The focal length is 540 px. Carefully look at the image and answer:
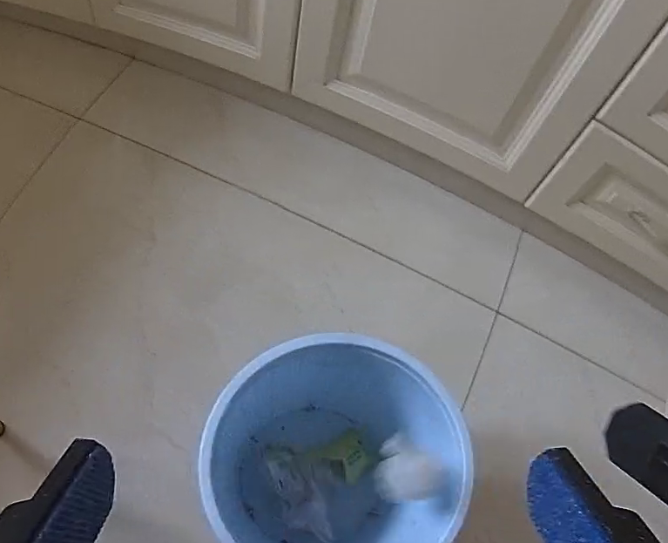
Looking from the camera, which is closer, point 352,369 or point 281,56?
point 352,369

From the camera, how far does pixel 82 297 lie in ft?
2.536

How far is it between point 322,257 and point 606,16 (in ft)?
1.755

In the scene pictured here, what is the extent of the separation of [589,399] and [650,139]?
0.438 meters

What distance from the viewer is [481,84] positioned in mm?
693

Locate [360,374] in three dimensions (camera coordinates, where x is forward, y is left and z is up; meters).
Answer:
(0.607, -0.030, -0.113)

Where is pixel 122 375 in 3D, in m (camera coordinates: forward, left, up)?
(0.738, 0.299, -0.146)

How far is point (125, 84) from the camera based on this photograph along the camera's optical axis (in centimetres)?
93.1

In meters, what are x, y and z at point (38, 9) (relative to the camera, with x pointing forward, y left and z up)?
(0.892, 0.576, 0.520)

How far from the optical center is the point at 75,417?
70.2 cm

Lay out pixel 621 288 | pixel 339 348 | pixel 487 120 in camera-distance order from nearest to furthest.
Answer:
1. pixel 339 348
2. pixel 487 120
3. pixel 621 288

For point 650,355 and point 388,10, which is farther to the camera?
point 650,355

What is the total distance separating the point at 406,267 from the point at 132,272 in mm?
422

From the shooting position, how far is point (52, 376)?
0.719 meters

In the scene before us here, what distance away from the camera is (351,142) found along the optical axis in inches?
36.68

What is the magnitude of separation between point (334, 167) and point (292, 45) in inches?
8.76

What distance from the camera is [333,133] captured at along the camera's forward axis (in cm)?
93.1

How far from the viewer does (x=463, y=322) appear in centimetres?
84.8

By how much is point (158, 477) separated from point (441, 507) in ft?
1.247

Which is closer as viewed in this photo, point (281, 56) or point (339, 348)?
point (339, 348)

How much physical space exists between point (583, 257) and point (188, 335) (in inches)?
26.42

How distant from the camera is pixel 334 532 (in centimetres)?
62.5

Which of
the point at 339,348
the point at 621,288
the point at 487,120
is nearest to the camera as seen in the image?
the point at 339,348
